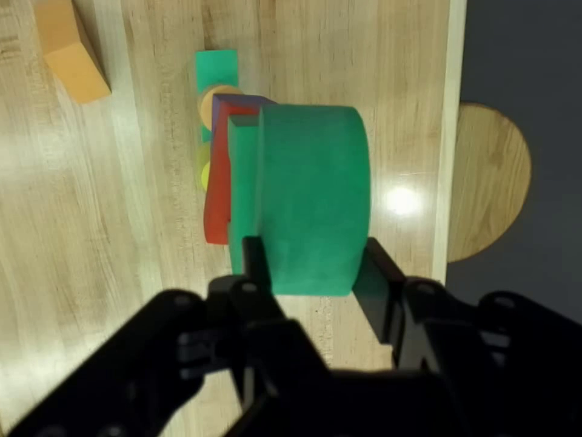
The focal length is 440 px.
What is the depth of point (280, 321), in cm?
10.2
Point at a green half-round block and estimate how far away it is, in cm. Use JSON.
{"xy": [314, 182], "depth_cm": 15.8}
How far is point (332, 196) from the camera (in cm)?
15.8
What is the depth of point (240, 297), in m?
0.12
